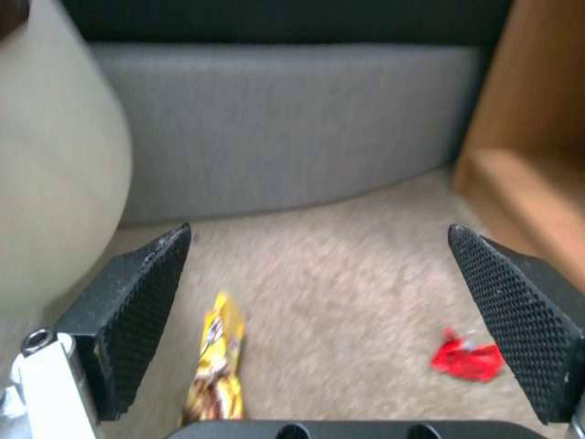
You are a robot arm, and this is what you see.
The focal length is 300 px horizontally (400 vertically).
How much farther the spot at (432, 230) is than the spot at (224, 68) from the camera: 16.6 centimeters.
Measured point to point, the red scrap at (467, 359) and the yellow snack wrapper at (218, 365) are 29.3 centimeters apart.
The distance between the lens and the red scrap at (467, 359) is 35.7 centimeters.
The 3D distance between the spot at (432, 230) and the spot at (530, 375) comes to 46.2 centimeters.
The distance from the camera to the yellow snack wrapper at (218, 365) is 29.0 centimeters.
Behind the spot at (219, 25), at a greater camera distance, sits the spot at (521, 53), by 8.3 centimeters.
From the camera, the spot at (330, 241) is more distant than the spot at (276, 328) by 9.9 centimeters.
